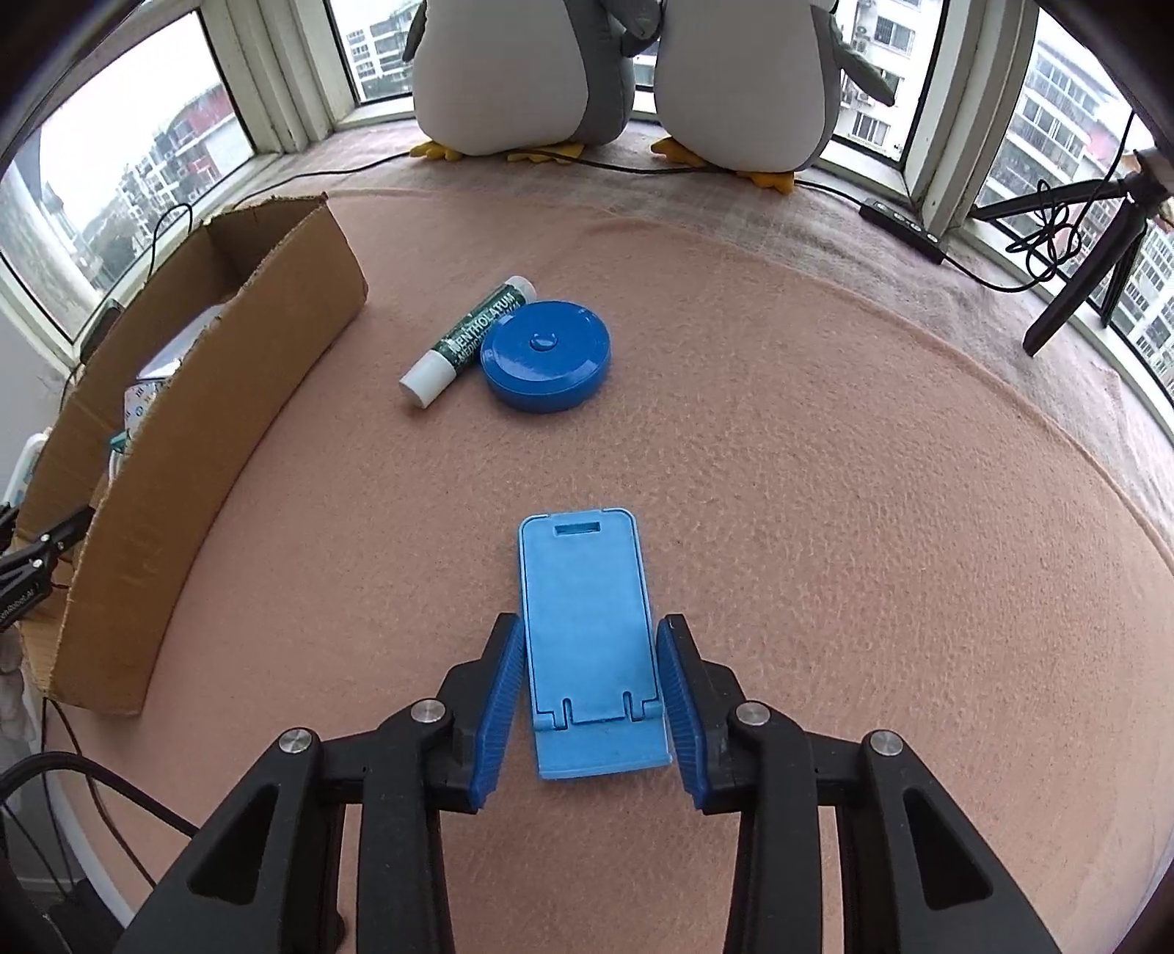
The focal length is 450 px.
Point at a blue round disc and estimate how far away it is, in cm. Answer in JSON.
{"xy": [544, 356], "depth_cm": 16.0}
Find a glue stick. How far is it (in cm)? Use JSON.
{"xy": [454, 352], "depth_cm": 16.4}
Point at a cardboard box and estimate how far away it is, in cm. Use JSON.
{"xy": [283, 266], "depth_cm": 13.6}
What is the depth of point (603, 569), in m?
0.13
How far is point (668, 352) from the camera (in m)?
0.17
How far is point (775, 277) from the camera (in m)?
0.19
